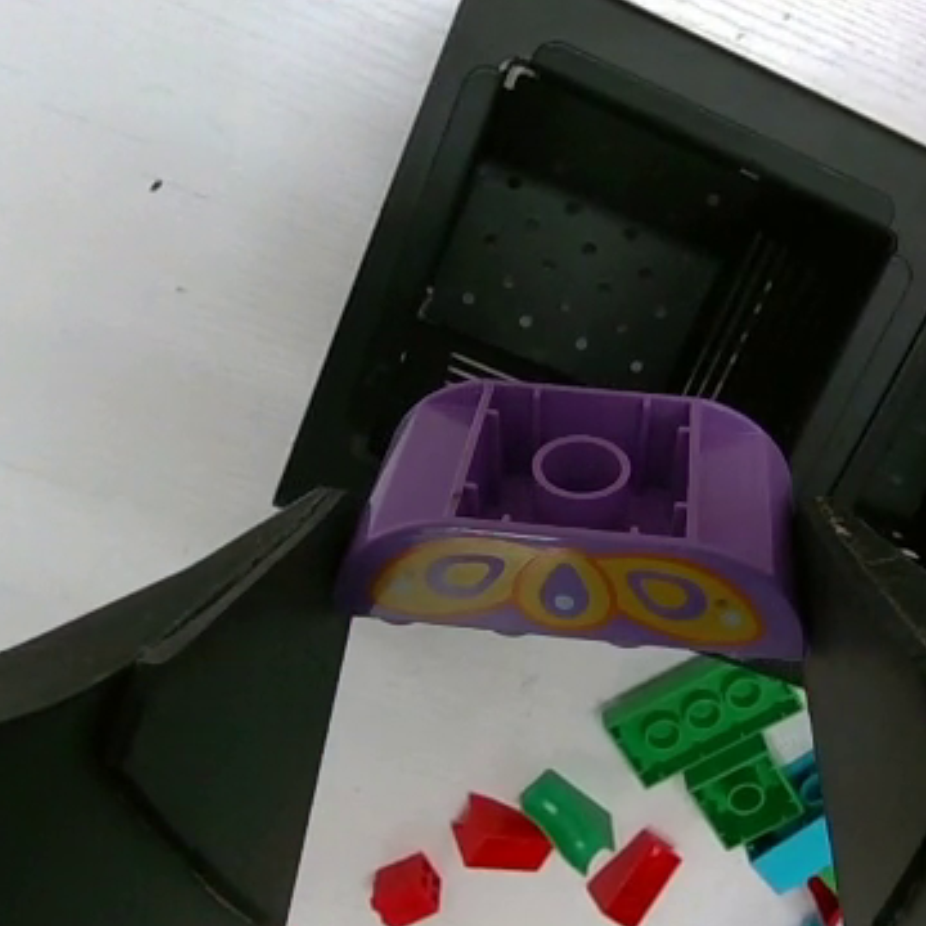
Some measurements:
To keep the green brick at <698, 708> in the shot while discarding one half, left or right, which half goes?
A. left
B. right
A
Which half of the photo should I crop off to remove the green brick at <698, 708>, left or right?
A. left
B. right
B
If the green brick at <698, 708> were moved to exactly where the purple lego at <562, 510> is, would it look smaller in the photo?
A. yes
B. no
B
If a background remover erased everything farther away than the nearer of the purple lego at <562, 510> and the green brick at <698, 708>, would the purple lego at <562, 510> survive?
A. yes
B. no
A
